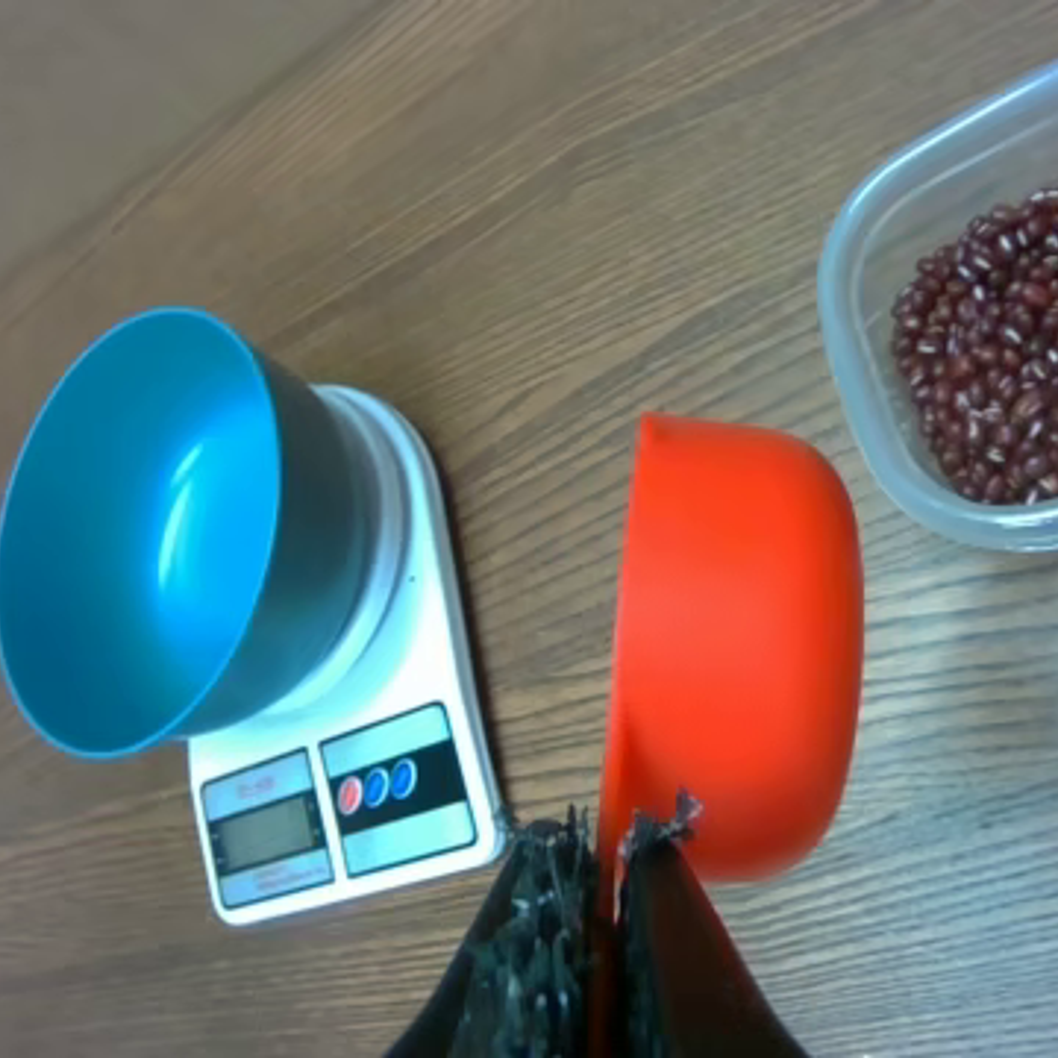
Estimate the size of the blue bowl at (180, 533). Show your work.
Physical size ≈ 16.3 cm
Opposite edges: (37, 728), (296, 378)
Apparent size = √((296 − 37)² + (728 − 378)²) = 435 px
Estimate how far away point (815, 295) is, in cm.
34.5
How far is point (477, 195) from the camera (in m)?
0.44
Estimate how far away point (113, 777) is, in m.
0.48
